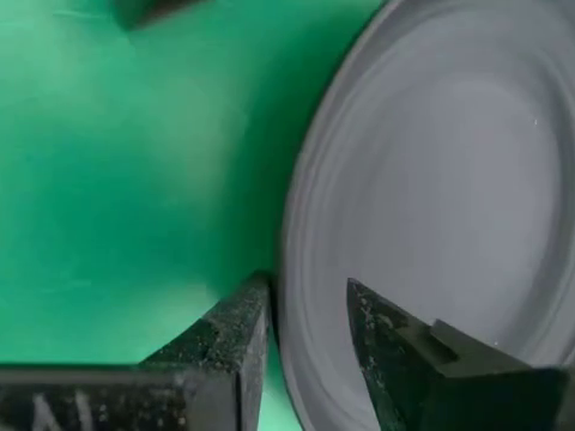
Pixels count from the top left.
the dark grey plate near (467, 180) distance from viewpoint: 15.5 cm
point (66, 297) depth from viewpoint: 9.8 cm
point (285, 127) depth estimate: 12.1 cm
deeper of point (334, 277) and point (513, 320): point (513, 320)
camera depth of point (204, 218): 11.3 cm
